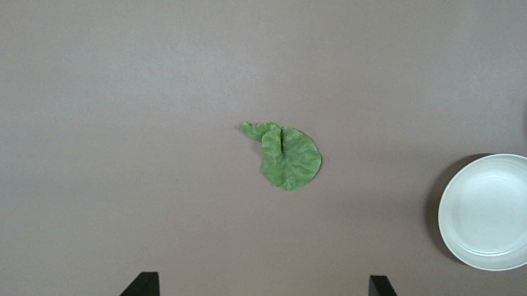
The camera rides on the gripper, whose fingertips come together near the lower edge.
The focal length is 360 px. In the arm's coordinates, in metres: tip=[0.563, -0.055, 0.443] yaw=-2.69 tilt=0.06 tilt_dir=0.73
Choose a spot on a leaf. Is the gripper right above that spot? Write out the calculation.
Leaf: at (290, 163)
Spot straight below the gripper: (295, 168)
Offset right in the image: about -0.007 m
Offset up in the image: about 0.009 m
Image right, in the arm's axes = (cos(yaw), sin(yaw)) = (cos(-2.69), sin(-2.69)) = (-0.900, -0.436)
Image up, in the arm's axes = (-sin(yaw), cos(yaw)) = (0.436, -0.900)
Move = offset right * image right + offset up * image up = -0.007 * (-0.900, -0.436) + 0.009 * (0.436, -0.900) = (0.010, -0.005) m
Goal = tip + move = (0.563, -0.055) + (0.010, -0.005) = (0.573, -0.060) m
Distance to move = sqrt(0.010^2 + (-0.005)^2) = 0.011 m
Lined up (within 0.02 m)? 0.011 < 0.02, so yes
